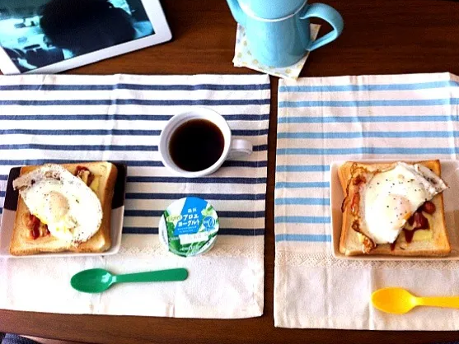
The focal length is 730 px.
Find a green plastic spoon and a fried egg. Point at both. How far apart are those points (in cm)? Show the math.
Green plastic spoon: pixel (110, 279), depth ≈ 87.3 cm
Fried egg: pixel (61, 202), depth ≈ 86.7 cm
Difference in the image plane ≈ 10.9 cm
Depth difference = 87.3 - 86.7 = 0.6 cm
Total distance = √(difference in the image plane² + depth difference²) = √(10.9² + 0.6²) = 10.9 cm
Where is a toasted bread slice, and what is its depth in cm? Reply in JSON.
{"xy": [400, 246], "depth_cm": 84.6}
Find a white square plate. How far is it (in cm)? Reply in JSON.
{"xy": [450, 205], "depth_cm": 88.5}
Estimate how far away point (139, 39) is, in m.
0.97
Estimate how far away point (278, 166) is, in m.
0.92
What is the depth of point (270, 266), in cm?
88.0
